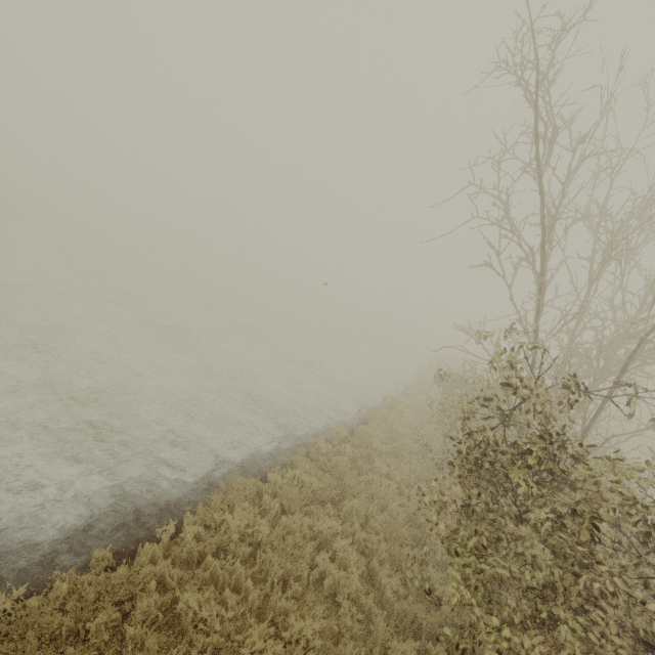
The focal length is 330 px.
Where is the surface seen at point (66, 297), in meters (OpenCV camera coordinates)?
(-13.34, -1.54, 16.70)

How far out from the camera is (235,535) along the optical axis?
602 cm

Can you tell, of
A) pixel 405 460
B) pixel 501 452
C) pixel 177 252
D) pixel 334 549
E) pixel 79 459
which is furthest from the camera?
pixel 177 252

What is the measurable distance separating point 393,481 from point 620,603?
5.99 metres

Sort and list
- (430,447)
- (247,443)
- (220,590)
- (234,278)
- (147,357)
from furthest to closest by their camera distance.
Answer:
(234,278)
(147,357)
(430,447)
(247,443)
(220,590)

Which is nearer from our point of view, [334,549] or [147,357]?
[334,549]

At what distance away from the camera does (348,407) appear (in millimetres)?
14289

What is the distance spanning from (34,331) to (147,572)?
1193 cm

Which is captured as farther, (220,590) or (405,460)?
(405,460)

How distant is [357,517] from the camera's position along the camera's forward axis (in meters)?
7.84

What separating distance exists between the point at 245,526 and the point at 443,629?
12.4ft

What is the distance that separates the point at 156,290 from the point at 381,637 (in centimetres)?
2340

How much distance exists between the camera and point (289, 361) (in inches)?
719

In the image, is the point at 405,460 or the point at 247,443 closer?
the point at 247,443

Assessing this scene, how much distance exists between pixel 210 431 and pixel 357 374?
36.6ft

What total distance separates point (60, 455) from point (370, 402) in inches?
453

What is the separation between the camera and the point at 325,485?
28.6 feet

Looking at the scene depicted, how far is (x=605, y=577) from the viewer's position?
3.85m

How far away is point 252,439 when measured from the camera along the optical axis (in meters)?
9.99

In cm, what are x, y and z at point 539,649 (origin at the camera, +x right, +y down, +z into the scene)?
(273, 414, 421)

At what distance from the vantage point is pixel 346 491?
8602mm
